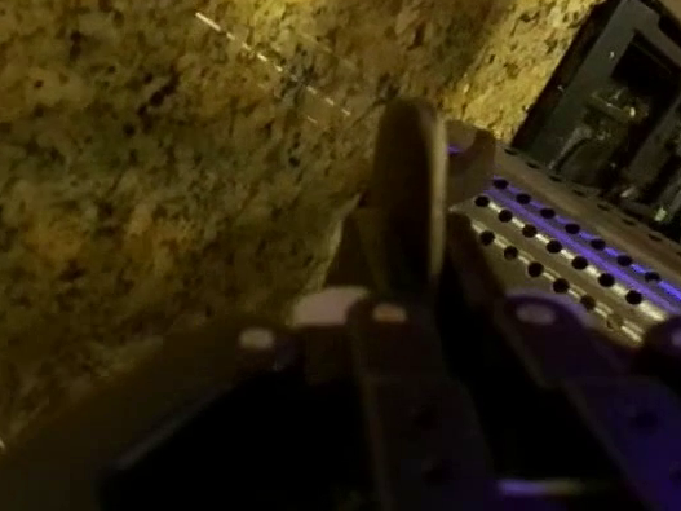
[INFO] distance camera to the spot at pixel (x=135, y=349): 0.443 m
[INFO] the spot at pixel (x=458, y=419)-the spot at pixel (x=65, y=353) closer to camera: the spot at pixel (x=458, y=419)
[INFO] more distant: the spot at pixel (x=157, y=135) or the spot at pixel (x=539, y=494): the spot at pixel (x=157, y=135)
[INFO] point-to-point distance the spot at pixel (x=151, y=210)–the spot at pixel (x=539, y=494): 0.316 m
[INFO] the spot at pixel (x=151, y=210) range from camera: 0.397 m
[INFO] the spot at pixel (x=534, y=89) depth (from camera): 0.614 m
[INFO] true distance the spot at pixel (x=458, y=419) to the spot at pixel (x=534, y=89): 0.539 m
